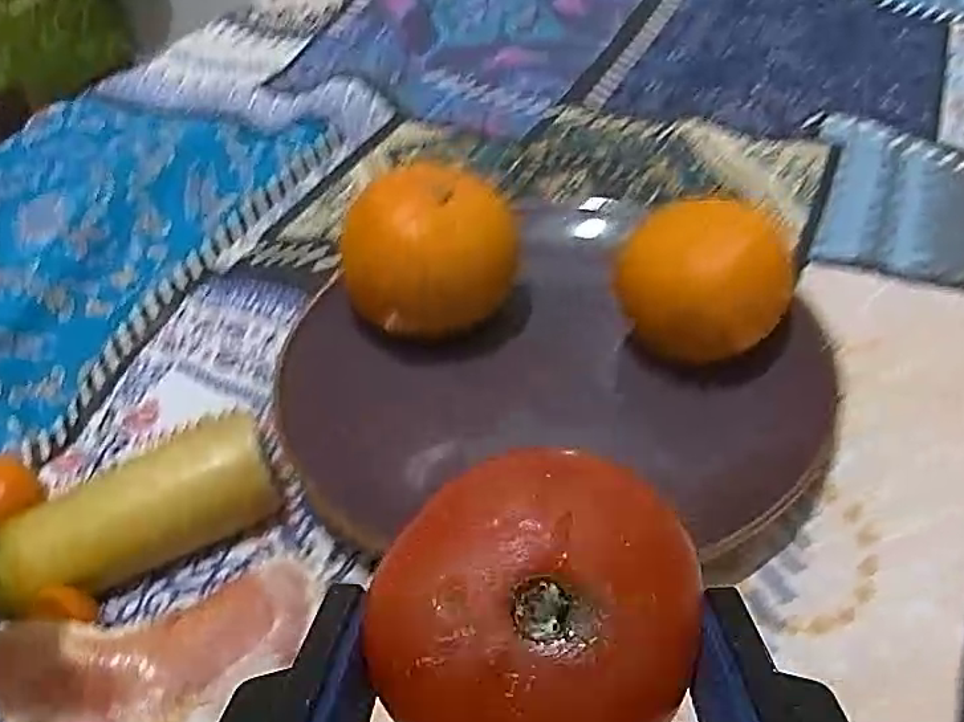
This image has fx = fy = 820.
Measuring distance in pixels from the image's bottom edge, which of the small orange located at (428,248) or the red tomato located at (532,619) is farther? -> the small orange
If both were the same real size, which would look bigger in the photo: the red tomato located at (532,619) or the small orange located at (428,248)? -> the red tomato
